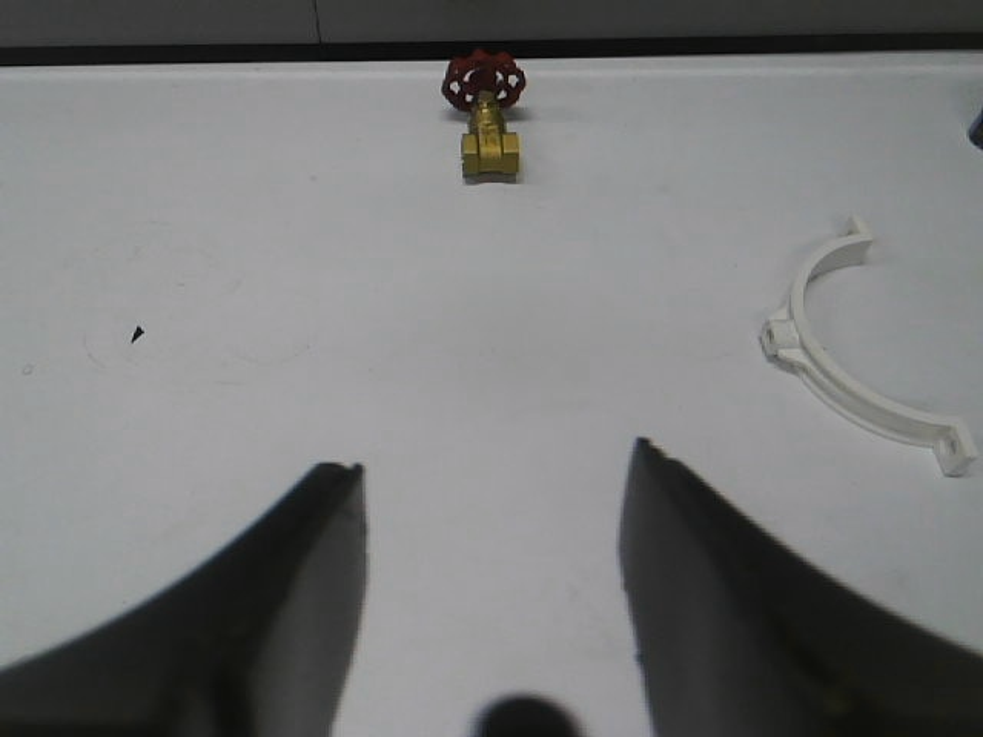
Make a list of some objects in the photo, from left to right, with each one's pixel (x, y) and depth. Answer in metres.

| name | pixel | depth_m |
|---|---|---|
| black object | [257, 641] | 0.071 |
| brass valve | [489, 148] | 0.446 |
| black object | [738, 634] | 0.078 |
| white curved plastic part | [788, 338] | 0.378 |

